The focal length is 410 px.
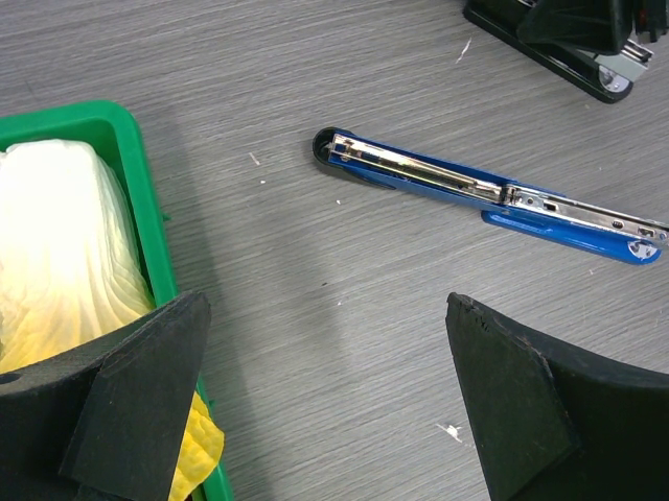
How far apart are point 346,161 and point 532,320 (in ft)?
0.614

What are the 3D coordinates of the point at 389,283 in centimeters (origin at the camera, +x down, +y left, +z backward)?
(2.2, -3.9, -29.9)

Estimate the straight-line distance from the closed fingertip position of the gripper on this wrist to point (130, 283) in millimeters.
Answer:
129

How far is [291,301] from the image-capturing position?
0.944ft

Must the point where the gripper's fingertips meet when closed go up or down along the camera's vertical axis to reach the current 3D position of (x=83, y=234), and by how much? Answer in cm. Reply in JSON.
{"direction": "up", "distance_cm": 2.8}

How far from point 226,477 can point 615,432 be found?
211 millimetres

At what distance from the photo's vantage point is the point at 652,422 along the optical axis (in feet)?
0.181

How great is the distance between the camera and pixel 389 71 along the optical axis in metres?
0.311

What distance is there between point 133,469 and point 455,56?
1.103ft

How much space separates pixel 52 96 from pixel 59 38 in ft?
0.137

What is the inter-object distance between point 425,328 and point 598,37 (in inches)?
9.04

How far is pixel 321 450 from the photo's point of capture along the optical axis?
0.929ft

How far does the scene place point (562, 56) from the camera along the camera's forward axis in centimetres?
32.4

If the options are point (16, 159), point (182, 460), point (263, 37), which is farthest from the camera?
point (263, 37)

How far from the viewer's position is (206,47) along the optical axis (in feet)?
0.959

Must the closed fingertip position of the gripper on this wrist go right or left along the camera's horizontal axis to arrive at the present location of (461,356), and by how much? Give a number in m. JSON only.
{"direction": "right", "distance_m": 0.044}

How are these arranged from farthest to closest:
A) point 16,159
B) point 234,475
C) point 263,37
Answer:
point 263,37, point 234,475, point 16,159

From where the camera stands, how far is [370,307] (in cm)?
29.6

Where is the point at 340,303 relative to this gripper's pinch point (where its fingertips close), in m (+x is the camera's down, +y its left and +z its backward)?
(0.018, -0.007, -0.143)

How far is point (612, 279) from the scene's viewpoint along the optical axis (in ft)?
1.067

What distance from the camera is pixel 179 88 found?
0.943 feet

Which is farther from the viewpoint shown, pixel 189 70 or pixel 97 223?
pixel 189 70

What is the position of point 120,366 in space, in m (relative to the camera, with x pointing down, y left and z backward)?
(0.024, 0.046, -0.087)

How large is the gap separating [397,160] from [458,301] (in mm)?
164

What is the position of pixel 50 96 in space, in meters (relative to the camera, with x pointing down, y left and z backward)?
(-0.106, 0.193, -0.274)

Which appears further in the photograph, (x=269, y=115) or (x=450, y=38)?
(x=450, y=38)

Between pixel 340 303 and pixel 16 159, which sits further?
pixel 340 303
